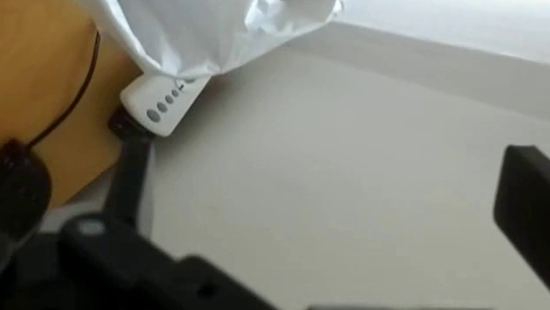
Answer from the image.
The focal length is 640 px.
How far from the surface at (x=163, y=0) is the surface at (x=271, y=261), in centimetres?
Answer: Straight line: 25.7 centimetres.
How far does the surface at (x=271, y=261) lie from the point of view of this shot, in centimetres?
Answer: 54.4 centimetres from the camera.
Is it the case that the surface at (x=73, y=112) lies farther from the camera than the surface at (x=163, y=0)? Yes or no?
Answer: yes
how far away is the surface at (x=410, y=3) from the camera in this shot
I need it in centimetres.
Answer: 55.5 centimetres, roughly.
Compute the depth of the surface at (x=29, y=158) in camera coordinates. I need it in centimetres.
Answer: Maybe 57.3 centimetres.
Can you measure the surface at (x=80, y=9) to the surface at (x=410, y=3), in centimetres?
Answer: Around 29.7 centimetres.
